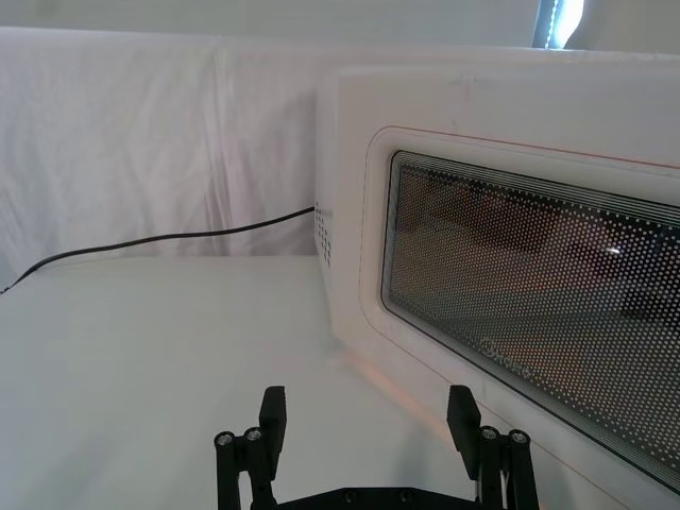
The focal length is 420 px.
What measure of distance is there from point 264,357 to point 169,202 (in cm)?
35.4

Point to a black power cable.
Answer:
(159,238)

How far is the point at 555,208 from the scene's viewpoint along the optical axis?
20.8cm

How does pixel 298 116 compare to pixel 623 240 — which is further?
pixel 298 116

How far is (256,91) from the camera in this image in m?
0.60

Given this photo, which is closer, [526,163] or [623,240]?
[623,240]

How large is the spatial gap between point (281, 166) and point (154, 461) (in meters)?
0.45

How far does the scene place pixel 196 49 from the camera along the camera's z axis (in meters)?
0.58

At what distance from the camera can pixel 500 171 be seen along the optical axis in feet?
0.74

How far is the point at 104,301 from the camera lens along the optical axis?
493 mm

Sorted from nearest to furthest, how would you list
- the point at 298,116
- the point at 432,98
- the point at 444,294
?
the point at 432,98
the point at 444,294
the point at 298,116

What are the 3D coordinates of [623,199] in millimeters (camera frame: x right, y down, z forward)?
(121, -24, 181)

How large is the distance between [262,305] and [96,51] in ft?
1.37

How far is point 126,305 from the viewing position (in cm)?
48.4

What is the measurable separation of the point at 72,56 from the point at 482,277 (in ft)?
2.00

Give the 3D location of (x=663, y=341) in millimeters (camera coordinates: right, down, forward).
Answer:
(139, 38, 181)

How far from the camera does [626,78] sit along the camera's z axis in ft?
0.56

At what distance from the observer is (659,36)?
0.85 meters
